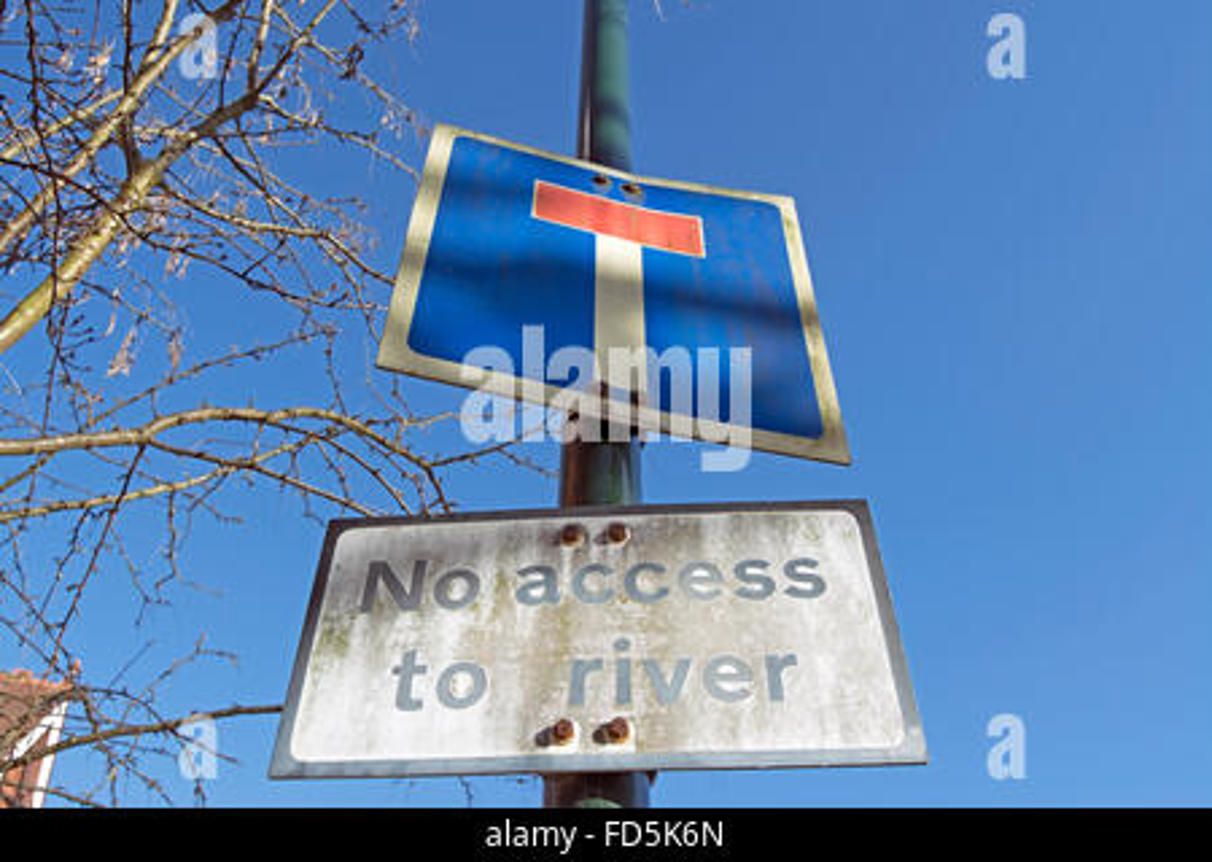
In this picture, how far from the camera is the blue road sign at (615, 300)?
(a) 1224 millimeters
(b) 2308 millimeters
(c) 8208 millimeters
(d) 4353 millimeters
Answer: a
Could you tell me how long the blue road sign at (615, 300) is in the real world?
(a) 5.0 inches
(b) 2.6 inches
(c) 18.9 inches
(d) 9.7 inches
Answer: c
